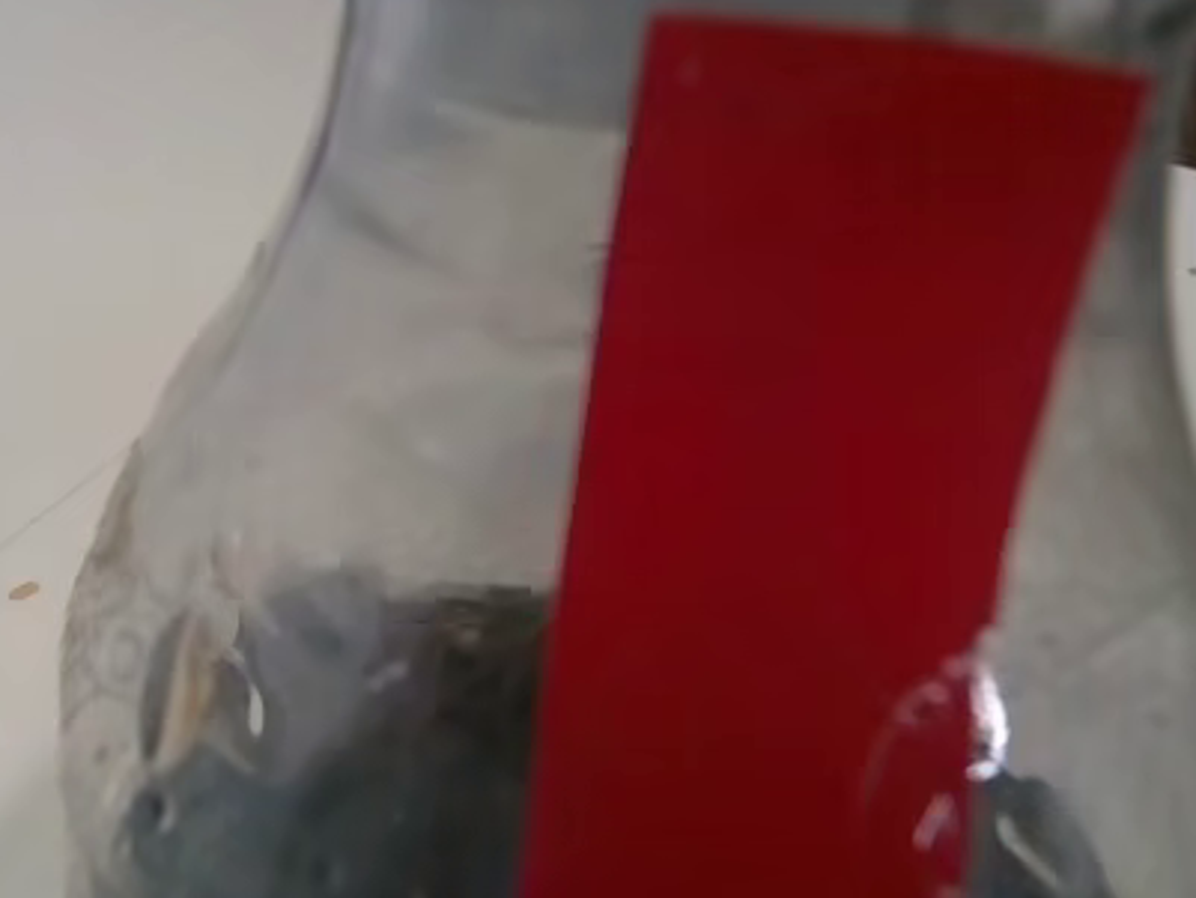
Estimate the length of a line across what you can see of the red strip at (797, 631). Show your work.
Actual size ≈ 2.8 cm
Edge pixels: (561, 592), (975, 662)
Apparent size = √((975 − 561)² + (662 − 592)²) = 420 px
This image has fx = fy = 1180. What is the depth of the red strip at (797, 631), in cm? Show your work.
Depth = focal length × actual size ÷ apparent size = 1180 × 2.8 ÷ 420 = 7.9 cm
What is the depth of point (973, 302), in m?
0.07
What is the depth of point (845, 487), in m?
0.08
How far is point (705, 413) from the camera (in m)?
0.08
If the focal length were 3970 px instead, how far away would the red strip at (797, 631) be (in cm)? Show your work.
Depth = focal length × actual size ÷ apparent size = 3970 × 2.8 ÷ 420 = 26.5 cm
